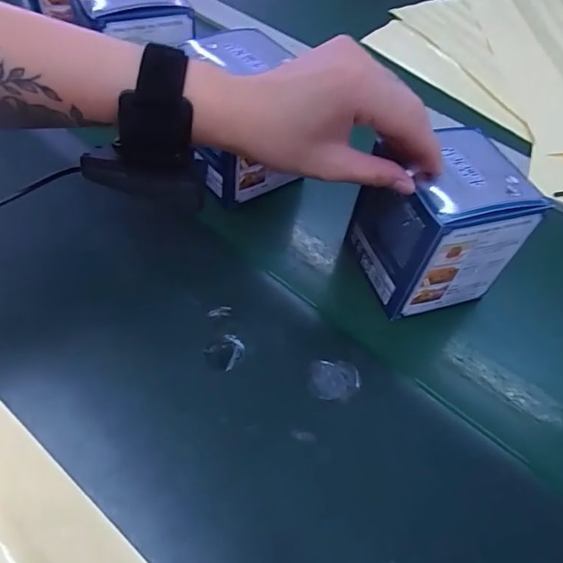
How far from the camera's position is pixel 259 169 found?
0.346m

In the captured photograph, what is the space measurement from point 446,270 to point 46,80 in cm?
23.5

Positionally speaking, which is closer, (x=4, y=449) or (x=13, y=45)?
(x=13, y=45)

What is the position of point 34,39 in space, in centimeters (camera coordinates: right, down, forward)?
(-11.1, -10.9, 20.9)

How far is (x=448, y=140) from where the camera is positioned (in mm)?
293

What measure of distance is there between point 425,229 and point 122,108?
170 millimetres

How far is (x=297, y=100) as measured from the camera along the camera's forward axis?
21.9 centimetres

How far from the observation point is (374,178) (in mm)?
253

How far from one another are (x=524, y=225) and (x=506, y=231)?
1.2cm

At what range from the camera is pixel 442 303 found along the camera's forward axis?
315mm

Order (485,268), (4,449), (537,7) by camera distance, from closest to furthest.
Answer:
(4,449)
(485,268)
(537,7)

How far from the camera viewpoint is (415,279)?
280mm

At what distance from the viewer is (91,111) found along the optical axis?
223 mm

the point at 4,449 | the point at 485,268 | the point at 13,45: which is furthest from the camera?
the point at 485,268

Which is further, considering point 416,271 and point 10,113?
point 416,271

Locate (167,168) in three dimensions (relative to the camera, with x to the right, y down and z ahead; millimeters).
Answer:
(-65, -65, 264)

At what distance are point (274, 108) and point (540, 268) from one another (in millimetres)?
634

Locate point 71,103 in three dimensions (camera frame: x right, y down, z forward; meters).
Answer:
(-0.099, -0.084, 0.218)

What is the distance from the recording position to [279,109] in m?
0.223

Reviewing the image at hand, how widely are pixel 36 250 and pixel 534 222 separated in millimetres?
354

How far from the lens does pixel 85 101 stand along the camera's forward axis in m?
0.219

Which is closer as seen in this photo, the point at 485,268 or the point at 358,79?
the point at 358,79

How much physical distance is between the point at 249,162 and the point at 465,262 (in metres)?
0.166
